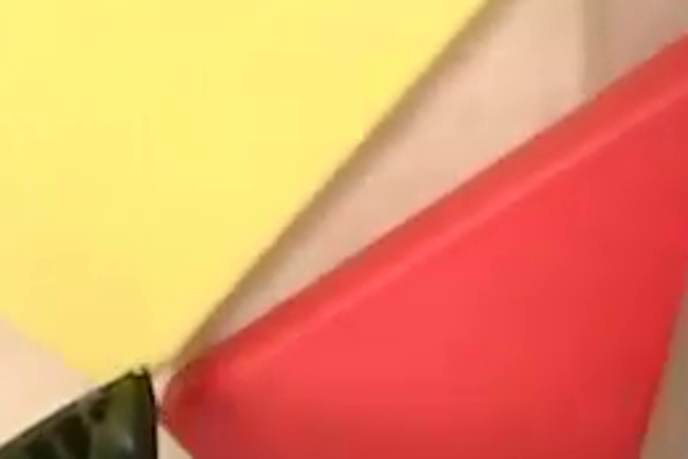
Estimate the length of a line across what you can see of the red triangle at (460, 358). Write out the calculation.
True size ~ 4.0 cm
Edges: (278, 308), (648, 411)
Size in pixels = sqrt((648 - 278)**2 + (411 - 308)**2) = 384 px
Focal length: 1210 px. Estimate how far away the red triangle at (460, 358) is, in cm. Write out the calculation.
Distance = focal length * true size / size in pixels = 1210 * 4.0 / 384 = 12.6 cm
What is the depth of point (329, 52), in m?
0.118
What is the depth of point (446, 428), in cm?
12.9
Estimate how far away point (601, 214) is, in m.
0.118
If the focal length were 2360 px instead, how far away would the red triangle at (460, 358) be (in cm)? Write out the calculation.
Distance = focal length * true size / size in pixels = 2360 * 4.0 / 384 = 24.6 cm
